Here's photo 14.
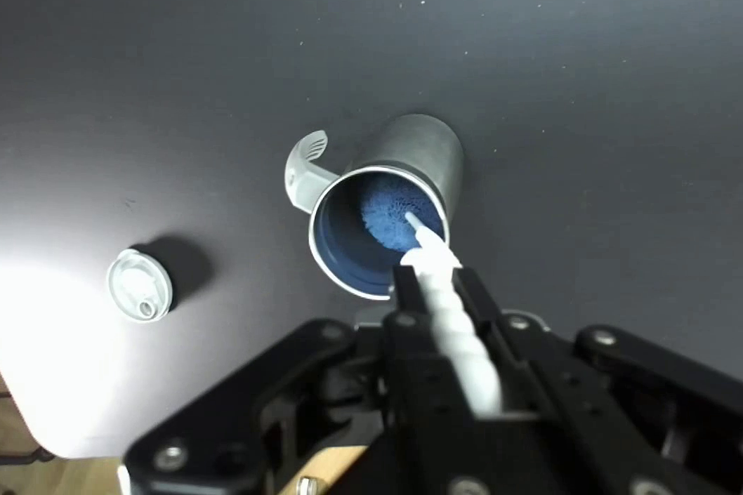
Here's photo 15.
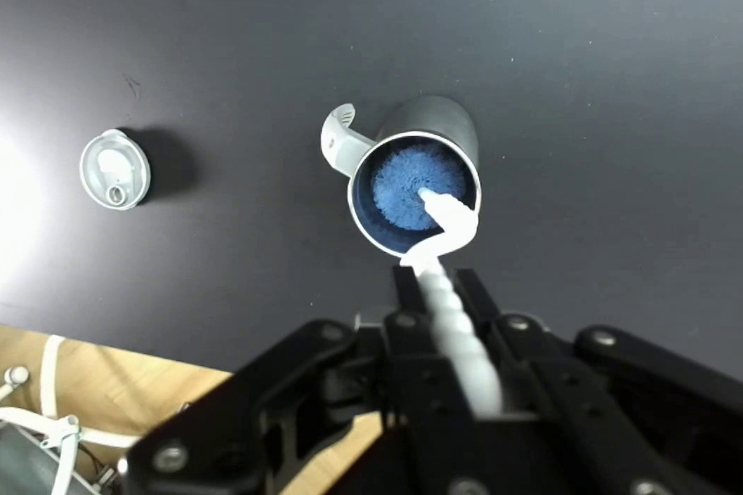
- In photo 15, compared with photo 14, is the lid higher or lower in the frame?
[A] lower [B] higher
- [B] higher
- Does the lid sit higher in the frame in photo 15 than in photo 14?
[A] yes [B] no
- [A] yes
